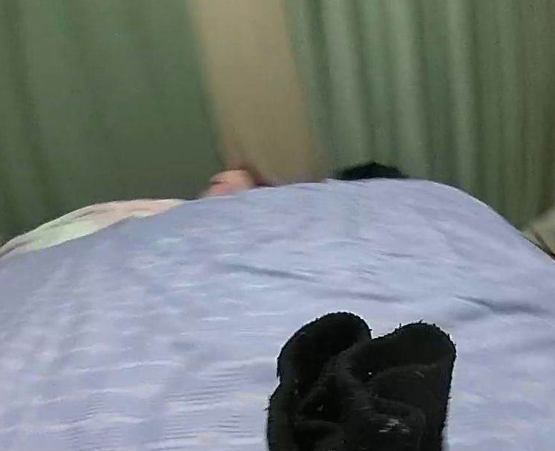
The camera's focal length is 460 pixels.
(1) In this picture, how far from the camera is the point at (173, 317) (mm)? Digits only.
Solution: 639
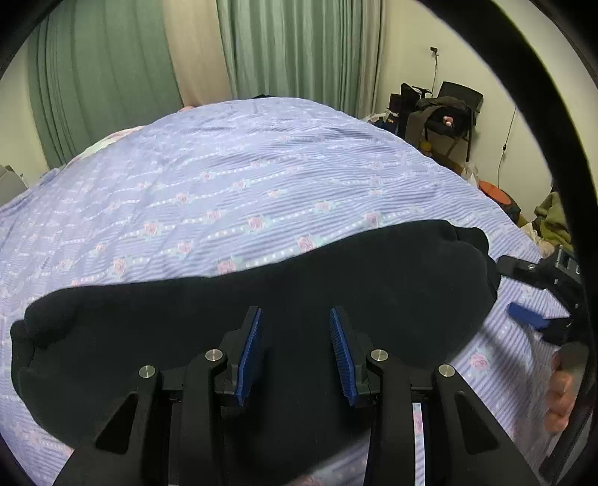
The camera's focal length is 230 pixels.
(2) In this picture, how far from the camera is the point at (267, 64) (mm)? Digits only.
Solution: 1377
